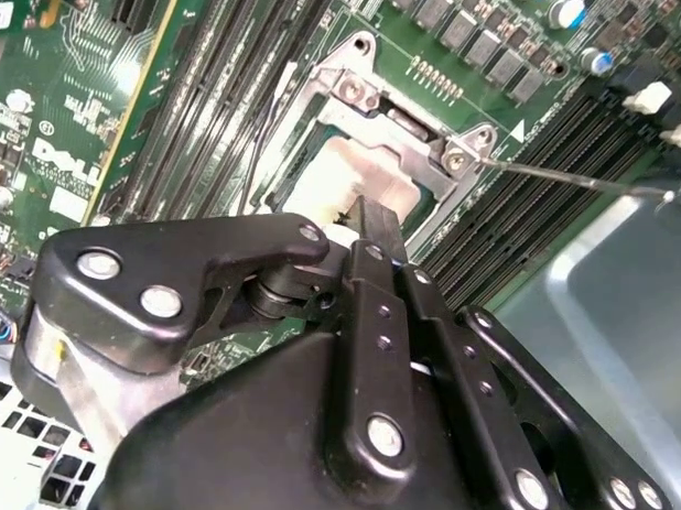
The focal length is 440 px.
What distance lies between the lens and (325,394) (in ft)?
0.246

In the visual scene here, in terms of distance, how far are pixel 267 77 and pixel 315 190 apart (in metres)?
0.043

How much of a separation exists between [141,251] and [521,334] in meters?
0.163

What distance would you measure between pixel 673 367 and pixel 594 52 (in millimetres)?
104

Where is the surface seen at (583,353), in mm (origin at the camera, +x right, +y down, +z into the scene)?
(89, 36, 160)

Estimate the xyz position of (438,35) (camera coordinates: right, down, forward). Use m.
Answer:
(0.032, -0.072, 0.143)

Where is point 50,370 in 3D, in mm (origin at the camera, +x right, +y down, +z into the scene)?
(-50, 20, 74)

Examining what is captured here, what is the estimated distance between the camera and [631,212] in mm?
174

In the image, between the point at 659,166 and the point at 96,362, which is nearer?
the point at 96,362

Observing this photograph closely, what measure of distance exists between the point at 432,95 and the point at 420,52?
15 mm

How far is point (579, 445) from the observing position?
0.087 metres

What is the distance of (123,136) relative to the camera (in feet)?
0.432

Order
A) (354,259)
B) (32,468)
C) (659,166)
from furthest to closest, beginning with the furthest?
(32,468) > (659,166) > (354,259)

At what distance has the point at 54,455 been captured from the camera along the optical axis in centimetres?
23.1

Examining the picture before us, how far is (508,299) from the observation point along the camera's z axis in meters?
0.204

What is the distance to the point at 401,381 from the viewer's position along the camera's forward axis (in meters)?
0.075

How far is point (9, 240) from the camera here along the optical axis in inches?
7.36

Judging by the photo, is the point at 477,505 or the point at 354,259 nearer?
the point at 477,505

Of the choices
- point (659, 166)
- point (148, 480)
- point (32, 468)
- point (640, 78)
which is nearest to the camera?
point (148, 480)

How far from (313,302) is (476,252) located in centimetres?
10.0

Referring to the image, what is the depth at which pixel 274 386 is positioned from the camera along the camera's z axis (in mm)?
71

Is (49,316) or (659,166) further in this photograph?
(659,166)

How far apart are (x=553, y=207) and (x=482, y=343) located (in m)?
0.093
